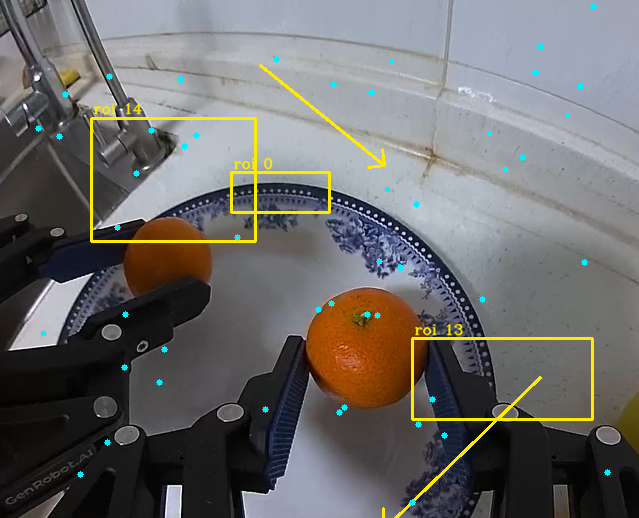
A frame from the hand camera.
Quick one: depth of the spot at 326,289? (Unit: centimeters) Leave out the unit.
16.8
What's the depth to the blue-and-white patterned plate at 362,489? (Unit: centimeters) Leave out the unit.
11.6
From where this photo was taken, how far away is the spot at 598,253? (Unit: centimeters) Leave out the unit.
15.8
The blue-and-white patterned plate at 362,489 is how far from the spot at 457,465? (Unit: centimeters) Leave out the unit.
6.7
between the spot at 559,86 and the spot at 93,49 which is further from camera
spot at 93,49
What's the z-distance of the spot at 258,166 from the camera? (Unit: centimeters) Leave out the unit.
23.3
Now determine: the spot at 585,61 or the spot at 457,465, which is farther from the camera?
spot at 585,61
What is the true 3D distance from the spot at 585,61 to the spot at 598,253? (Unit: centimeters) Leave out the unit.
10.7
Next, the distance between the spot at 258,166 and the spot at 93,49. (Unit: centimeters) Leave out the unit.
16.0
